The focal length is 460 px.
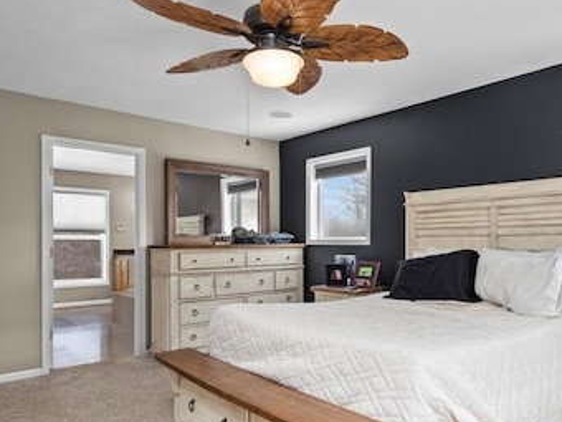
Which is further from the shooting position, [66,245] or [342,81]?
[66,245]

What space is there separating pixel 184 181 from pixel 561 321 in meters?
3.96

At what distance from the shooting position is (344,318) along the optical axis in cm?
247

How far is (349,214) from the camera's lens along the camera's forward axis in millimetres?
5155

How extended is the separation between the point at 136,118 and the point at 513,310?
3.97m

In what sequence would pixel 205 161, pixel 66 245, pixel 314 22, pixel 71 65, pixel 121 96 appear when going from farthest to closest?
pixel 66 245 → pixel 205 161 → pixel 121 96 → pixel 71 65 → pixel 314 22

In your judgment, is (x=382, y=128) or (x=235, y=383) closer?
(x=235, y=383)

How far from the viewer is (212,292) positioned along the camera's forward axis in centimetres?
475

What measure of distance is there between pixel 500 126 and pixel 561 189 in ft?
2.54

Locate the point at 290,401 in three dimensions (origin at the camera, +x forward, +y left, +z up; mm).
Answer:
(1856, -43, -788)

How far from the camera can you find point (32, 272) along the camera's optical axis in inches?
168

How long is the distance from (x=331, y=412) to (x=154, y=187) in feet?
12.4

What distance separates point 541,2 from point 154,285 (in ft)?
13.2

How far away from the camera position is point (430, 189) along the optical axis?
412cm

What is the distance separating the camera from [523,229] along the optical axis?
127 inches

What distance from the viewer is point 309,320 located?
2390mm

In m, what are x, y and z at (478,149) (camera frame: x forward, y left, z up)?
(3.75, -1.64, 0.50)

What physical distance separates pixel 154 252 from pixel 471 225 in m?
3.05

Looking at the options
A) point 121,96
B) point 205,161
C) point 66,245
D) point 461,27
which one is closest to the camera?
point 461,27

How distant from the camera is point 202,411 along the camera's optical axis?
238 cm

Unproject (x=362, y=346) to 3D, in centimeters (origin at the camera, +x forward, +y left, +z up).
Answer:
(184, -34, -56)

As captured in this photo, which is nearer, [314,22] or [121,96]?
[314,22]

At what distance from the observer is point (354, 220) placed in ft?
16.7
